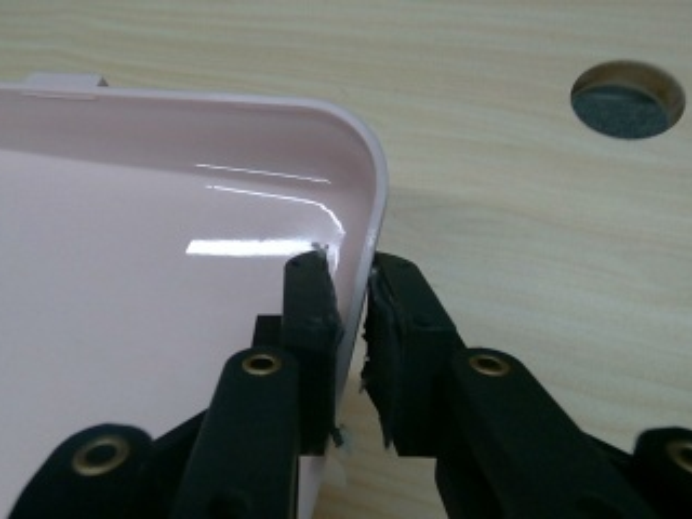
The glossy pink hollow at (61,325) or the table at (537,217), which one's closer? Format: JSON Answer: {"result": "glossy pink hollow"}
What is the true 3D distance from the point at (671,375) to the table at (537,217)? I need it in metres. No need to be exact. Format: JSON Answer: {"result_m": 0.08}
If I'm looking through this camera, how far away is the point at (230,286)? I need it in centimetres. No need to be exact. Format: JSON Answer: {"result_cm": 17}
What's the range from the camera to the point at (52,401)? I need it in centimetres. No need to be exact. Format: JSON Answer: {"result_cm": 15}
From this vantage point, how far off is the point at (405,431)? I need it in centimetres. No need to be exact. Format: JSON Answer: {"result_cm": 8}
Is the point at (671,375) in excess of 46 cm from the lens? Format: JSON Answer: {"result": false}
